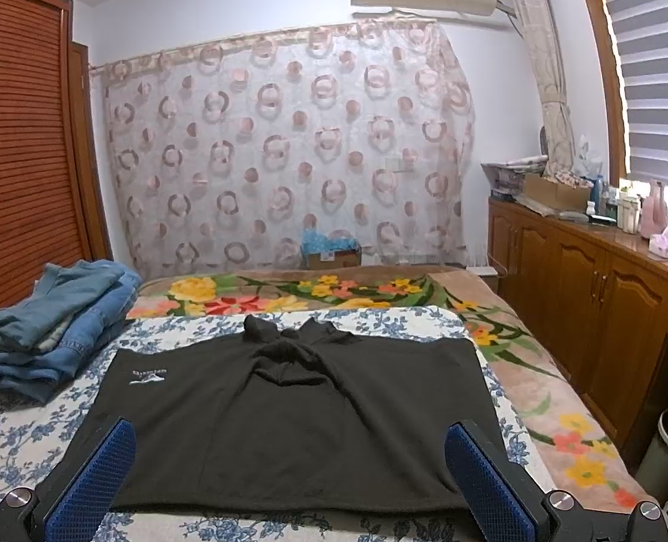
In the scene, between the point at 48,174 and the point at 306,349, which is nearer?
the point at 306,349

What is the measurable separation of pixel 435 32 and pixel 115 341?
92.53 inches

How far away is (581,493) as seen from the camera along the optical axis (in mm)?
436

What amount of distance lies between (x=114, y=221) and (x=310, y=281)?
63.22 inches

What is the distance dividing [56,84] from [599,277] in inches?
88.39

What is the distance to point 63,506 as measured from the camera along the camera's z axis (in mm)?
51

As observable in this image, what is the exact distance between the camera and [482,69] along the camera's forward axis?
1975 mm

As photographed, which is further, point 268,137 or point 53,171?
point 268,137

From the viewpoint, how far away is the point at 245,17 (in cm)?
187.6

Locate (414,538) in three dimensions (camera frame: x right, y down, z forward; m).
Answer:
(0.058, 0.170, 0.190)

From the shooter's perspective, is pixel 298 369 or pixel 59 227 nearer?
pixel 298 369

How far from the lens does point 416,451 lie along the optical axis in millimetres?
258

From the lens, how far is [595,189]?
149.8 centimetres

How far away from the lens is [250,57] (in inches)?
76.92

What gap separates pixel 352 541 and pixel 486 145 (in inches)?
93.58

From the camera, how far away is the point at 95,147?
6.680 ft

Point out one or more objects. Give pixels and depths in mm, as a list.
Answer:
- flowered blanket [301,291]: 1433 mm

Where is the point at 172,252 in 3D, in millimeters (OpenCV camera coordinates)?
(-1065, -142, 2289)
